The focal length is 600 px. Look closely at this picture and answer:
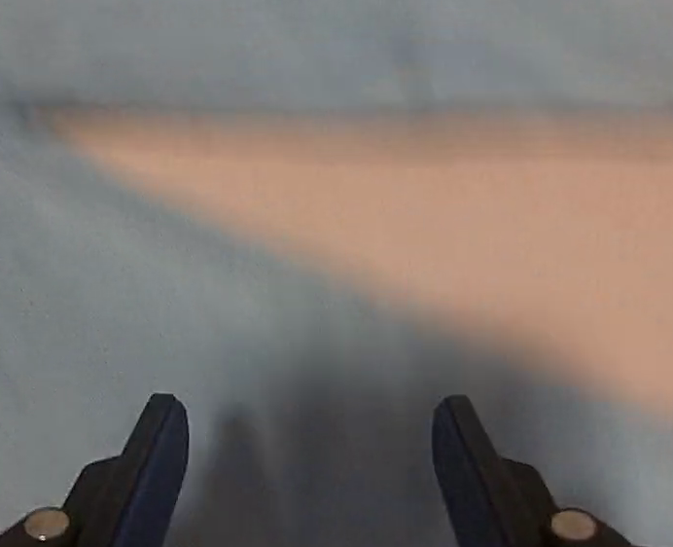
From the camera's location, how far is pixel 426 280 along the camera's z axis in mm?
156

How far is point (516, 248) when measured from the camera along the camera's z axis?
16.1 centimetres

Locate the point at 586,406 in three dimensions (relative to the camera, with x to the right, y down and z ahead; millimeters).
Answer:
(66, 35, 145)

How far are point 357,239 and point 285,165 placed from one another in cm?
3.0

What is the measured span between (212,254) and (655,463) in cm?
13.2

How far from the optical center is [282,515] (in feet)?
0.43

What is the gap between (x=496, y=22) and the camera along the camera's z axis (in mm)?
192

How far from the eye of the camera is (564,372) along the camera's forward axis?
0.15 meters

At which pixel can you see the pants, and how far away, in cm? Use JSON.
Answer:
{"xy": [21, 246], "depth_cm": 14.9}

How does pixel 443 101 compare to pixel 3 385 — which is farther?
pixel 443 101

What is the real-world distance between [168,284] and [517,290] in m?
0.09

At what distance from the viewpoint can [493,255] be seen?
16.0 centimetres

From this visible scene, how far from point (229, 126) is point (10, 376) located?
0.09 meters

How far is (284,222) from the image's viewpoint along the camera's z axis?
160 mm

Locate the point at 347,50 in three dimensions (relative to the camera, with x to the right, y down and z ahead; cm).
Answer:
(0.4, -7.1, 18.2)

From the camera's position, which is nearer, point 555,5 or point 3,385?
point 3,385

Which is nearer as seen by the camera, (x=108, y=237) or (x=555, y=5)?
(x=108, y=237)

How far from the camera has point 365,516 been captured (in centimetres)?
13.2
